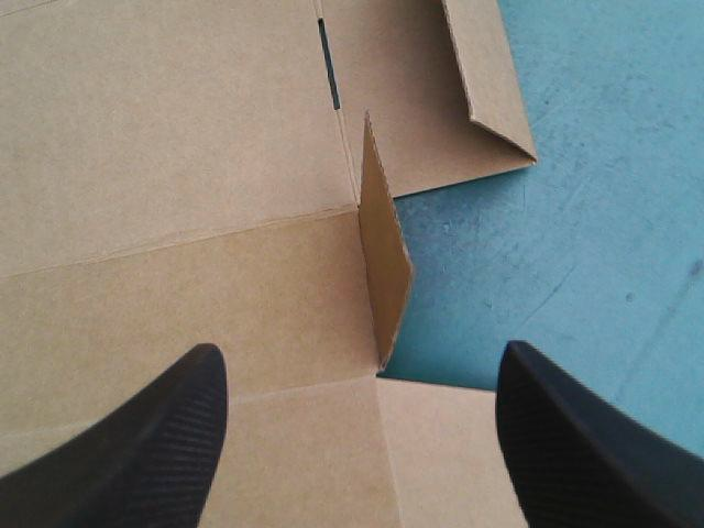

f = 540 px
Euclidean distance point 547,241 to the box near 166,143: 9.4 in
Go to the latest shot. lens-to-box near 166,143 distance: 13.6 in
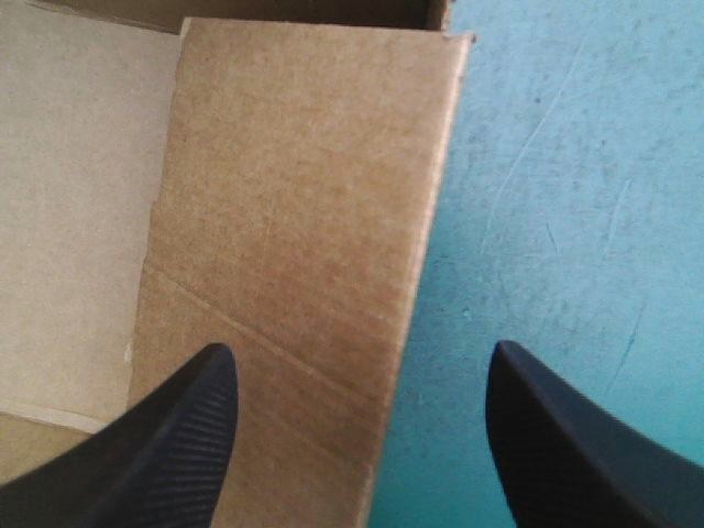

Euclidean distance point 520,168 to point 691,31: 3.3 in
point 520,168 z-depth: 8.8 in
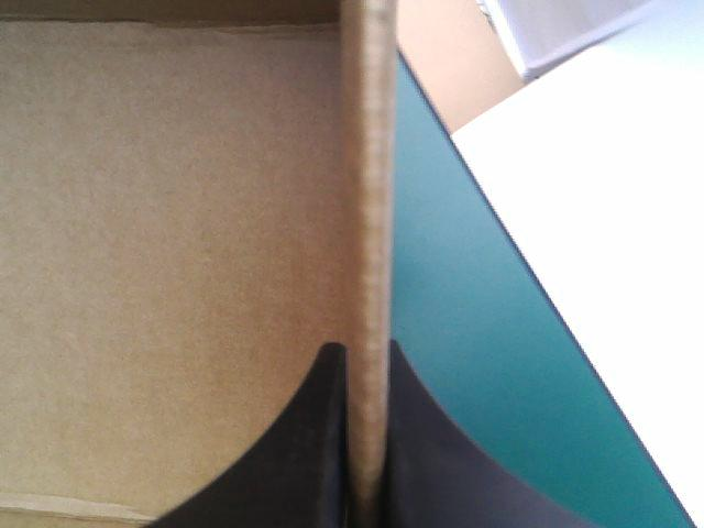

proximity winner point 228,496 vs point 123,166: Point 228,496
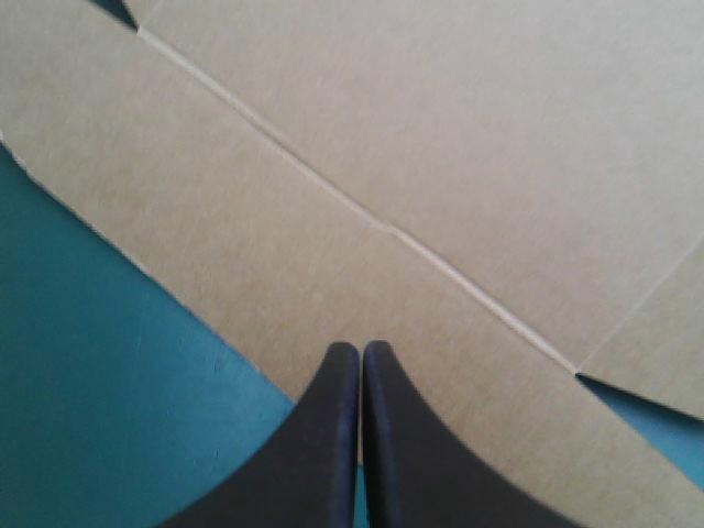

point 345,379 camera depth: 3.9 in
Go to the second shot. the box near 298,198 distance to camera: 5.3 in
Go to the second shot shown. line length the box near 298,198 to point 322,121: 0.8 in
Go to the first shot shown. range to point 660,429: 11.1 in
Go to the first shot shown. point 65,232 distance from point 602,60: 13.5 in
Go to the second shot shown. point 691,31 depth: 8.5 in
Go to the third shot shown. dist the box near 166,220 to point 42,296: 2.0 in
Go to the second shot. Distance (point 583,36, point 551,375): 6.6 in
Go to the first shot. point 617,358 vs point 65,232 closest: Point 617,358
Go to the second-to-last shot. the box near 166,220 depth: 6.8 in
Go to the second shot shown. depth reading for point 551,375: 4.0 in
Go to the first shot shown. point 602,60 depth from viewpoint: 12.7 in
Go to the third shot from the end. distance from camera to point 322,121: 5.1 in
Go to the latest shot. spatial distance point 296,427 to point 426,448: 0.8 in
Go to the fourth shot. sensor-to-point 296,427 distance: 3.3 in
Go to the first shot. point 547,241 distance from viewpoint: 12.1 in
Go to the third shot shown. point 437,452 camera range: 3.0 in
